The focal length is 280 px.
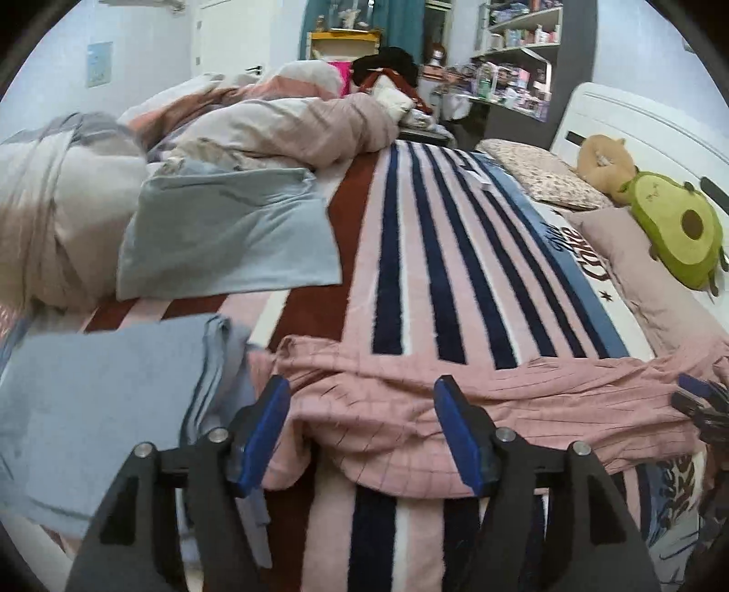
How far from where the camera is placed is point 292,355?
0.215 meters

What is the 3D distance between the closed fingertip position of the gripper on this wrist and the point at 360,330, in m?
0.170

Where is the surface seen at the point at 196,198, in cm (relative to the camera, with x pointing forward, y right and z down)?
(26.0, -18.9, -12.3)

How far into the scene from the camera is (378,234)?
455 millimetres

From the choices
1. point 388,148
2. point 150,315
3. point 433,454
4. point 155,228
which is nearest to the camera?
point 433,454

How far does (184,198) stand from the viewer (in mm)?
245

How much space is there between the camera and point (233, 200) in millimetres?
313

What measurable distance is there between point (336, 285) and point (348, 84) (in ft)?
7.596

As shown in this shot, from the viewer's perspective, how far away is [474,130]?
129.2 cm

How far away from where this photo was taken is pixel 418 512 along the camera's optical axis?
0.557ft

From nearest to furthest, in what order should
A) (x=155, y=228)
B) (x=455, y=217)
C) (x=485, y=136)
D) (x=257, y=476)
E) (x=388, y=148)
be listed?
(x=257, y=476), (x=155, y=228), (x=455, y=217), (x=388, y=148), (x=485, y=136)

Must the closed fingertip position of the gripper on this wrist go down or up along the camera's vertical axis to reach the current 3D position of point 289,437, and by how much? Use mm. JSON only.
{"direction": "down", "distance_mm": 50}

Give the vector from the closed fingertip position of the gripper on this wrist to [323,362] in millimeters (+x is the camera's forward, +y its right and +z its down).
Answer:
(69, -28, 6)

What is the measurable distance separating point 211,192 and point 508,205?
27.38 inches

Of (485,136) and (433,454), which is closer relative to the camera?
(433,454)

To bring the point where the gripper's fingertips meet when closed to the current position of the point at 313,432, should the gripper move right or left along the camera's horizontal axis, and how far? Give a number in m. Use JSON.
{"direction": "left", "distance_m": 0.032}

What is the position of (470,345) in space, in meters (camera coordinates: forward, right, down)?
(0.298, 0.122, 0.044)

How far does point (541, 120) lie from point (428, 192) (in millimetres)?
1101

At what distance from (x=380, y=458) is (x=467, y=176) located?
0.856 meters

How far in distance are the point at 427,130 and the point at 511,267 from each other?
5.263 ft

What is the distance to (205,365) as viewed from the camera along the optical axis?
0.150 meters

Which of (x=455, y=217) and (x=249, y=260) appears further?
(x=455, y=217)

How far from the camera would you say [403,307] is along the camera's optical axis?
333mm

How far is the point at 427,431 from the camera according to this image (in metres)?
0.179

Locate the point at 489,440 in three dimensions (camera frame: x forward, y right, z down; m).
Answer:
(0.072, 0.039, 0.041)

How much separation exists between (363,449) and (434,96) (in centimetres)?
298.4

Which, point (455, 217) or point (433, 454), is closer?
point (433, 454)
